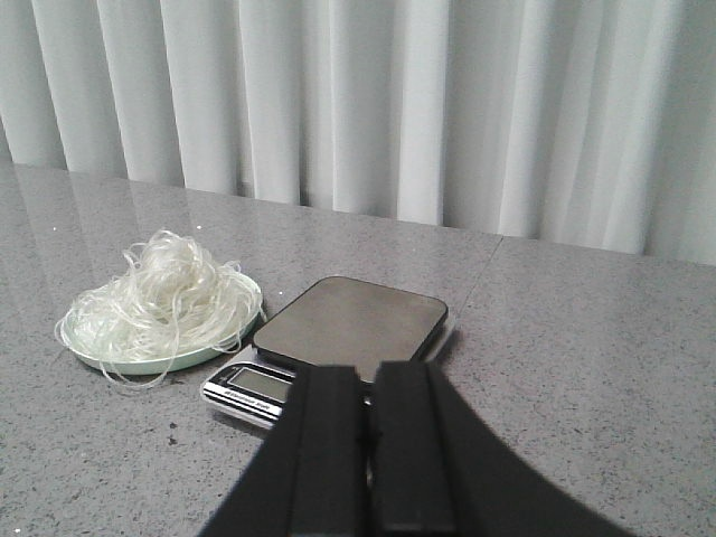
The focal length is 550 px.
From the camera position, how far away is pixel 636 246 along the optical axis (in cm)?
69.5

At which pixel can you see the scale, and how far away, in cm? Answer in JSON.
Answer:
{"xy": [348, 324], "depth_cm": 48.7}

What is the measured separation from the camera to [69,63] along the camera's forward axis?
1.013 metres

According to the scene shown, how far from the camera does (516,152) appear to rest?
0.729 m

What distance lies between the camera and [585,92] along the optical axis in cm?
67.8

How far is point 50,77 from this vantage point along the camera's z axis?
1019mm

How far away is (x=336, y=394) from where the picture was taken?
0.356ft

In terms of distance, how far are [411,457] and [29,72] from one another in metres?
1.215

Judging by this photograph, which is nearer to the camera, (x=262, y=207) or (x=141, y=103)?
(x=262, y=207)

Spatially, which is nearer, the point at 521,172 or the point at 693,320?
the point at 693,320

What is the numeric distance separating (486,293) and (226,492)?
0.347m

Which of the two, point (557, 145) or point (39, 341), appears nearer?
point (39, 341)

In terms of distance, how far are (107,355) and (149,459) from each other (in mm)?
118

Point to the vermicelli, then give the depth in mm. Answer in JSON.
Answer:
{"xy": [158, 295], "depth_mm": 492}

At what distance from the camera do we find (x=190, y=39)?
87.1 cm

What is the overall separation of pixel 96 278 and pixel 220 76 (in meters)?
0.409

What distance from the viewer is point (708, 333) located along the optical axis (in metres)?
0.526

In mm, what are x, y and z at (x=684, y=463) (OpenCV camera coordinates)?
(230, 145, 387)

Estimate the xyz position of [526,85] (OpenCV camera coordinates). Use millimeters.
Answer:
(215, -212, 693)
